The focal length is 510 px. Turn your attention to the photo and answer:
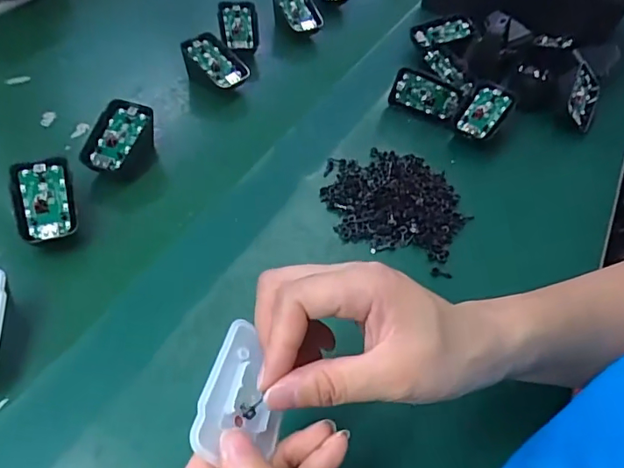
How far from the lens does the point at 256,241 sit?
0.41 m

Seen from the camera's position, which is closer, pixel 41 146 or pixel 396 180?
pixel 396 180

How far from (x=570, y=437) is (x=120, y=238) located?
1.089 ft

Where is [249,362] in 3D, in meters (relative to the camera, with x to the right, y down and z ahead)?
(-0.029, 0.060, 0.235)

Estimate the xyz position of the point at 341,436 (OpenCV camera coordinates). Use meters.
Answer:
(0.013, 0.090, 0.225)

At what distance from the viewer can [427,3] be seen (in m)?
0.67

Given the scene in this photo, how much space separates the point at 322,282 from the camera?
0.23 m

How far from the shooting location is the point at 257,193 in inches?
17.55

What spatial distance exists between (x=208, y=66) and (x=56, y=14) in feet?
1.09

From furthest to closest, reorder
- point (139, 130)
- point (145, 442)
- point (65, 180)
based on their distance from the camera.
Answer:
1. point (139, 130)
2. point (65, 180)
3. point (145, 442)

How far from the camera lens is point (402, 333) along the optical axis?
22.5cm

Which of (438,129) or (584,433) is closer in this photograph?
(584,433)

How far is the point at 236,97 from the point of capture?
0.53 m

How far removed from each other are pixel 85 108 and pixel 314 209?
36.6 centimetres

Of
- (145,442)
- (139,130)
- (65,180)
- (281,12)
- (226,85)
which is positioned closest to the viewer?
(145,442)

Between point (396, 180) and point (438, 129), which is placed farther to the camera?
point (438, 129)

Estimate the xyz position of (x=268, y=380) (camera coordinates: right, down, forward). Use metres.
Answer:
(-0.019, 0.065, 0.224)

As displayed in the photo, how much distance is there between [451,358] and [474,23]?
19.59 inches

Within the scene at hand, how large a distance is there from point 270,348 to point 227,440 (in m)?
0.04

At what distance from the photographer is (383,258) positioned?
409 millimetres

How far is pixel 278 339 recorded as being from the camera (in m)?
0.23

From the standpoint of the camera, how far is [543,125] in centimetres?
54.7

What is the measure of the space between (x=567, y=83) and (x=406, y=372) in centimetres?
45.3
